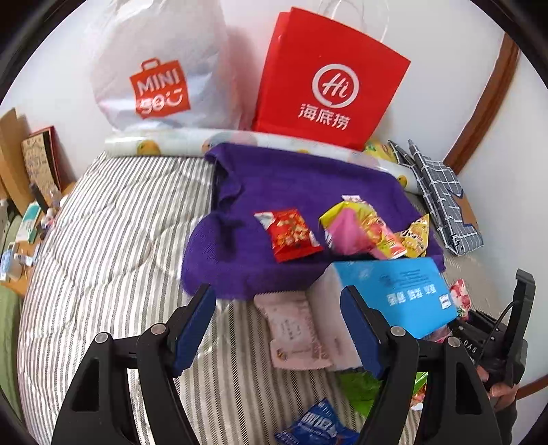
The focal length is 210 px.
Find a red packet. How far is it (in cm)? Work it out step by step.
Pixel: (291, 234)
Edges: (279, 211), (301, 257)
Apparent span = √((301 - 279)² + (257 - 211)²) = 51 px
True span ≈ 5.4 cm
Distance = focal length · true span / apparent span = 210 · 5.4 / 51 = 22.2 cm
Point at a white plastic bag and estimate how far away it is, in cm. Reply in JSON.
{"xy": [161, 68], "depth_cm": 19.0}
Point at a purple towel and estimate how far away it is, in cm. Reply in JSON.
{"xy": [295, 185], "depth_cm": 31.0}
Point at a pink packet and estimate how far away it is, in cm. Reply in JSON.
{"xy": [296, 329], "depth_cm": 15.8}
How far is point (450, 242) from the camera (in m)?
0.34
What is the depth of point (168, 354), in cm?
6.1
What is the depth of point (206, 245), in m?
0.17
